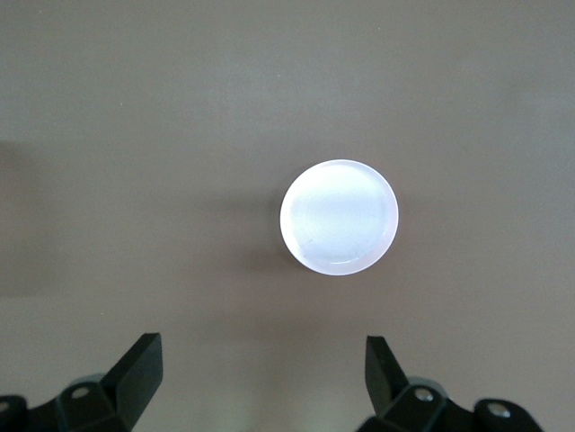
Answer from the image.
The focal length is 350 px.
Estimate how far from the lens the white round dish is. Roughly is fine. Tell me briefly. The white round dish sits about 56 centimeters away.
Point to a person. I don't see any person in this image.
